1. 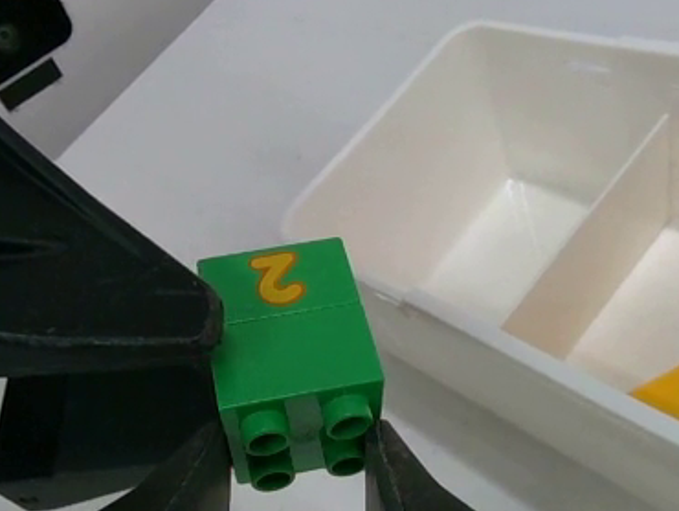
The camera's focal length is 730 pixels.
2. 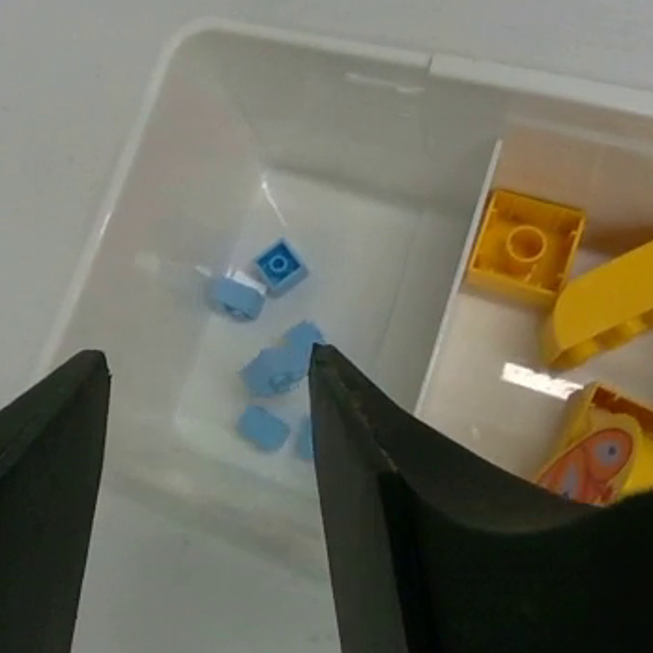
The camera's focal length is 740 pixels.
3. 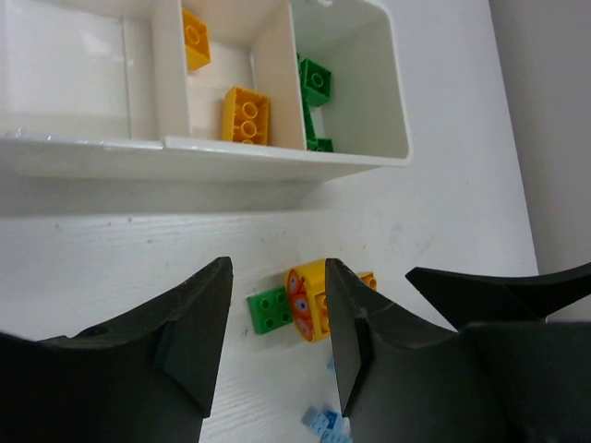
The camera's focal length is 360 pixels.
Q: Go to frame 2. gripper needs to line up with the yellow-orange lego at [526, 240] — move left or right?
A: Right.
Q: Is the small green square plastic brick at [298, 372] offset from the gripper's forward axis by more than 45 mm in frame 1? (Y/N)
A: N.
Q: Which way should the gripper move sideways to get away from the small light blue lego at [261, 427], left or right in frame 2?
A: Left.
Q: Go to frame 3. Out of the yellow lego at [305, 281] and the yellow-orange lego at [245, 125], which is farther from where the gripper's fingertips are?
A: The yellow-orange lego.
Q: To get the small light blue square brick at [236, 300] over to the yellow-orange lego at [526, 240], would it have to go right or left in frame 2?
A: Right.
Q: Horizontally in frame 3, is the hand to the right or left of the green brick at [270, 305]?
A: Right.
